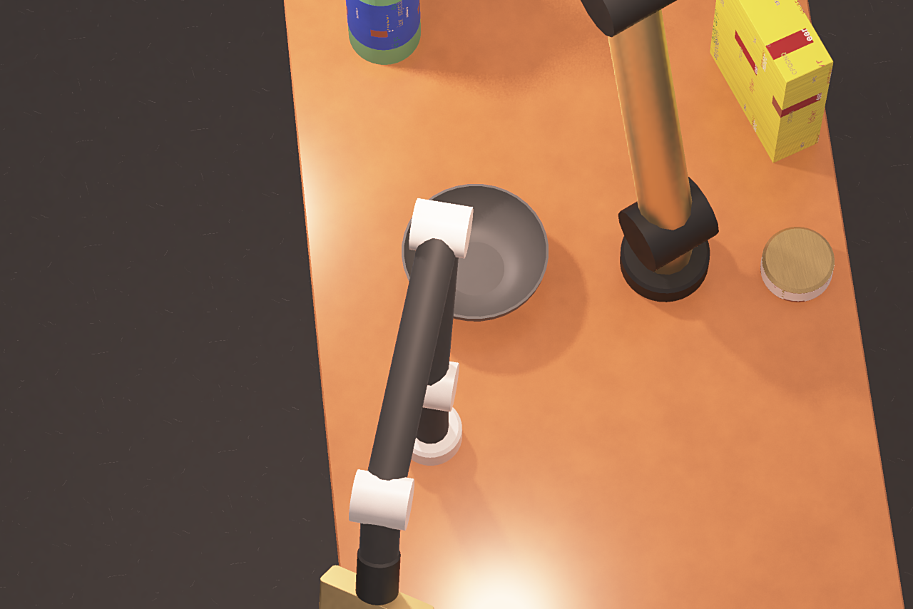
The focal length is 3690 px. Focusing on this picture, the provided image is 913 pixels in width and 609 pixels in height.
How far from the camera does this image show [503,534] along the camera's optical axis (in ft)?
13.843

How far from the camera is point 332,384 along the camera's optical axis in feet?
14.082

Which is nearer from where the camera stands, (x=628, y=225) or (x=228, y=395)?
(x=628, y=225)

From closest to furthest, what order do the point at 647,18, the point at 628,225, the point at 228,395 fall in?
the point at 647,18
the point at 628,225
the point at 228,395

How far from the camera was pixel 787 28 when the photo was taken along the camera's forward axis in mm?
4218

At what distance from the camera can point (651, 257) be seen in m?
4.210

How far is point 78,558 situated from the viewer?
5.204 m

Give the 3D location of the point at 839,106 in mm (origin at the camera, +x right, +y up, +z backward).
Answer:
(568, 293, -5463)

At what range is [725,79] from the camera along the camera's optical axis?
14.552ft

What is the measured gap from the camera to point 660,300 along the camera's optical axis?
4320mm

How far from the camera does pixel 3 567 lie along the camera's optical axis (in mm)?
5200

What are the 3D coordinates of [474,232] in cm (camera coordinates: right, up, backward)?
(2.1, 8.6, -435.8)

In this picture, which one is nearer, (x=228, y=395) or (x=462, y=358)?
(x=462, y=358)

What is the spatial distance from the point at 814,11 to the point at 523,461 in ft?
4.877

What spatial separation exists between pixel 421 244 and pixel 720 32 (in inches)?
24.54

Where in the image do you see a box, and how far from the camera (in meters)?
(773,70), 4.221 meters

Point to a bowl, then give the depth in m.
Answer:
(493,252), 4.349 m

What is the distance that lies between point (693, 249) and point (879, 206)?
1140 millimetres

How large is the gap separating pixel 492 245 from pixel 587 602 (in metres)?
0.453
